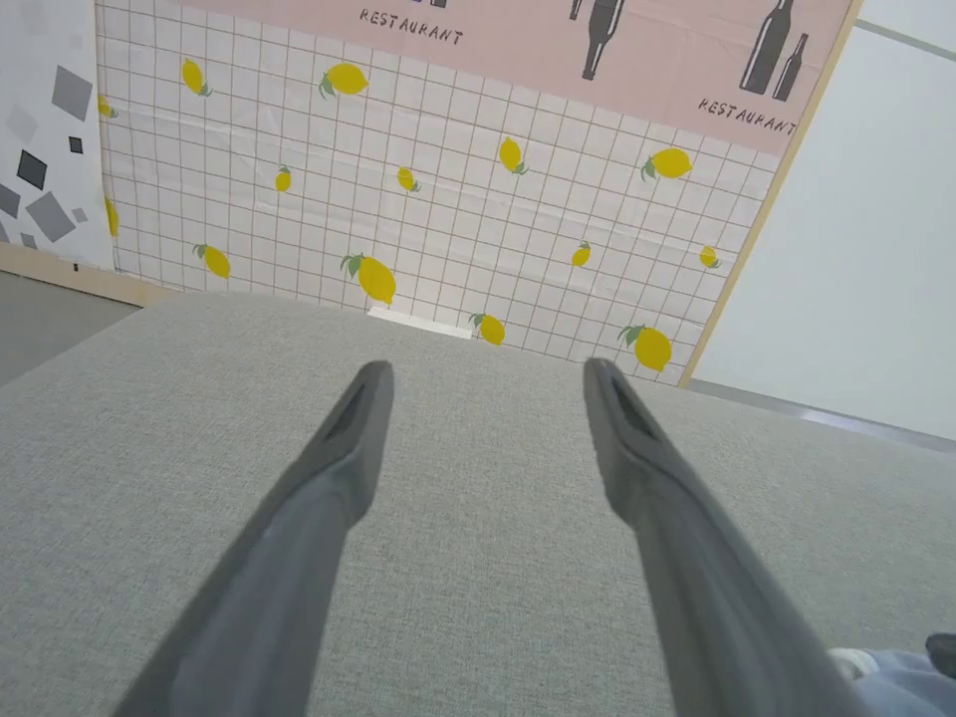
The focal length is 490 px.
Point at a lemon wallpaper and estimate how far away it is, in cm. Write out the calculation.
Location: (339, 175)
Edge pixels: (101, 128), (728, 272)
Apparent span = √((728 − 101)² + (272 − 128)²) = 643 px
True span ≈ 126.3 cm
Depth = focal length × true span ÷ apparent span = 490 × 126.3 ÷ 643 = 96.2 cm
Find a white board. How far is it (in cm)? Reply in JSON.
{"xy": [914, 315], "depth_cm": 111.3}
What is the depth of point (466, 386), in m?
0.407
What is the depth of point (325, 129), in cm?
89.3
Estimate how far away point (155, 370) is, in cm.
35.8
